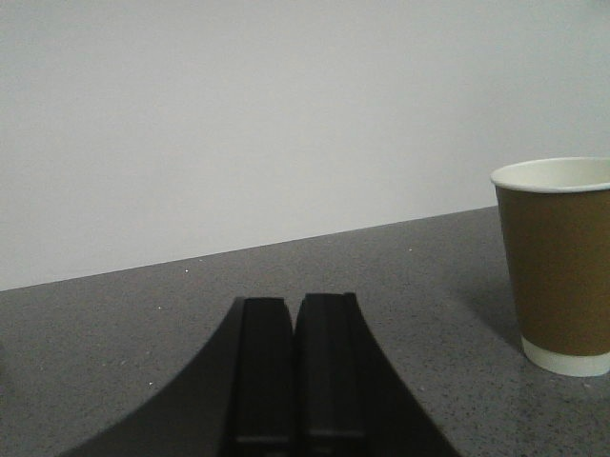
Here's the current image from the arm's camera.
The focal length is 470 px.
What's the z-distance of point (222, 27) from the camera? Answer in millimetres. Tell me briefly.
The z-distance from the camera to point (222, 27) is 621 millimetres.
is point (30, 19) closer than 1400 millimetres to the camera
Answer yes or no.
Yes
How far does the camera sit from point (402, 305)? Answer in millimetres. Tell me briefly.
Measured from the camera, point (402, 305) is 447 millimetres away.
